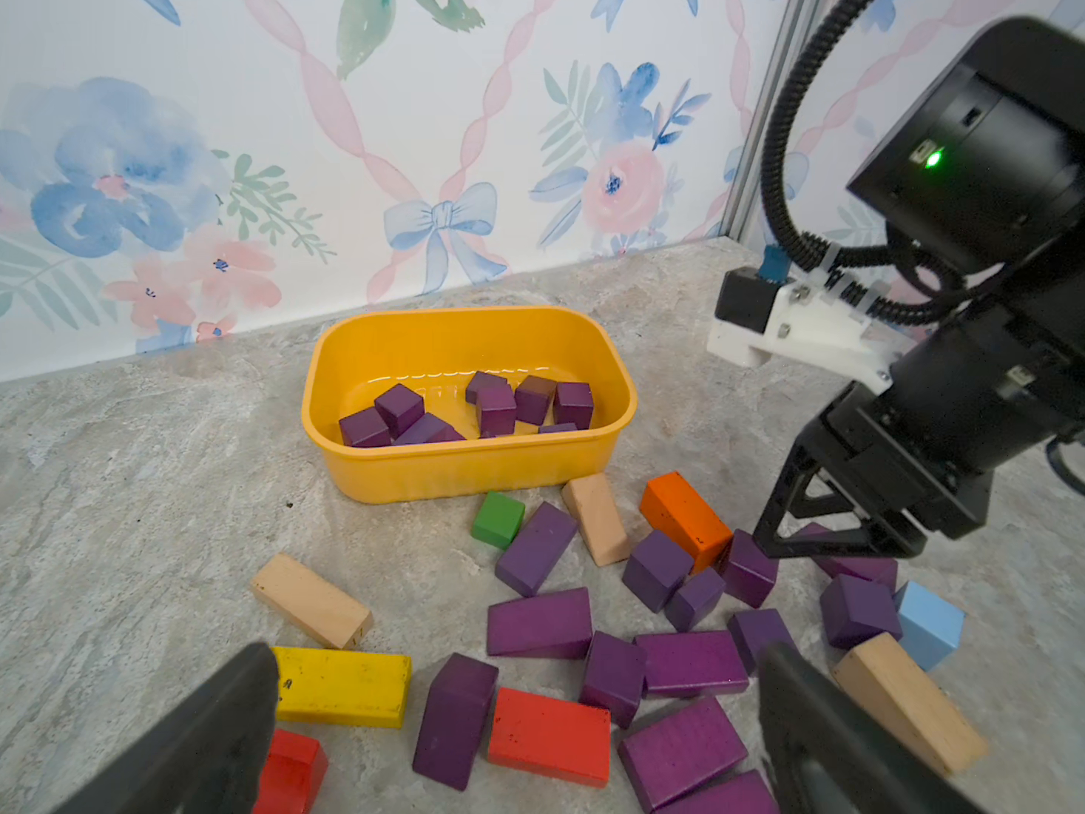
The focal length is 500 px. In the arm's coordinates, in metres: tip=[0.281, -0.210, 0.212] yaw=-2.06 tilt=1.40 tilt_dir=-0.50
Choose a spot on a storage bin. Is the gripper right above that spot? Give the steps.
Storage bin: at (472, 468)
Where the gripper would land: below the picture
Offset right in the picture ≈ -0.023 m
Offset up in the picture ≈ 0.195 m
Picture right, in the arm's axes = (cos(yaw), sin(yaw)) = (cos(-2.06), sin(-2.06)) = (-0.470, -0.883)
Picture up, in the arm's axes = (-sin(yaw), cos(yaw)) = (0.883, -0.470)
Move = offset right × picture right + offset up × picture up = -0.023 × (-0.470, -0.883) + 0.195 × (0.883, -0.470) = (0.183, -0.071) m
New position = tip + move = (0.281, -0.210) + (0.183, -0.071) = (0.464, -0.281) m
Length of the move = √(0.183² + (-0.071)²) = 0.196 m
Lined up (within 0.02 m)? 0.196 ≥ 0.02, so no
